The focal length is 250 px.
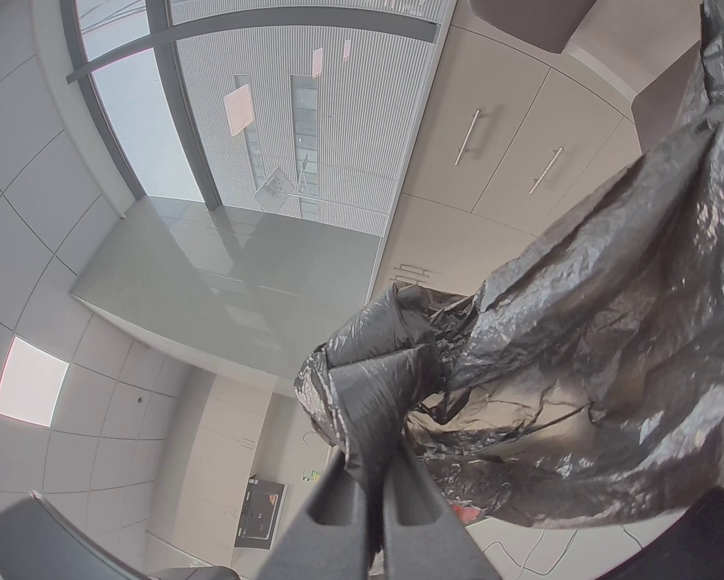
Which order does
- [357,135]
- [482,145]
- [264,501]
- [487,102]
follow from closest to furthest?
[487,102] → [482,145] → [357,135] → [264,501]

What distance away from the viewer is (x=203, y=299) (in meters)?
1.271

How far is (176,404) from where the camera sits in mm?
2439

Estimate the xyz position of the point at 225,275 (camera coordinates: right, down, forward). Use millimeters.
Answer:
(-815, -92, 1366)

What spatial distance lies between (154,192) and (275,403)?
8.007 ft

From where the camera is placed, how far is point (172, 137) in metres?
1.174

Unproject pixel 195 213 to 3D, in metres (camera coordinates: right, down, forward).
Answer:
(-1.233, -0.574, 1.589)

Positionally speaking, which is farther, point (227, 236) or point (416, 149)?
point (227, 236)

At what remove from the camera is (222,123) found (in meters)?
1.117

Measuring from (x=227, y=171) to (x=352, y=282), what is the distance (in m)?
1.092

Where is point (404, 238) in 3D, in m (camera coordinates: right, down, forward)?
(0.149, -0.181, 0.853)

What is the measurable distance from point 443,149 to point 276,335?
1103 millimetres

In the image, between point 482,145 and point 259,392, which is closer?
point 482,145

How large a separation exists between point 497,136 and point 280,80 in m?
0.927

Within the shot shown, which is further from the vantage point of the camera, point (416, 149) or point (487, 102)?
point (416, 149)

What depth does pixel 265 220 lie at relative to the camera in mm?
1609

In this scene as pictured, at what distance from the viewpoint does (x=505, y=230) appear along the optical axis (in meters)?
0.713

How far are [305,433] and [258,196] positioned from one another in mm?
2479

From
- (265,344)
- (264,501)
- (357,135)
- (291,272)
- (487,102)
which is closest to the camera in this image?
(487,102)

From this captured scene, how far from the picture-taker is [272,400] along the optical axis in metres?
2.533

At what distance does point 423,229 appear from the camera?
797 millimetres

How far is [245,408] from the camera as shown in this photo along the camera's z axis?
7.820 ft

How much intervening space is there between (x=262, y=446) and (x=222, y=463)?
47.6 centimetres
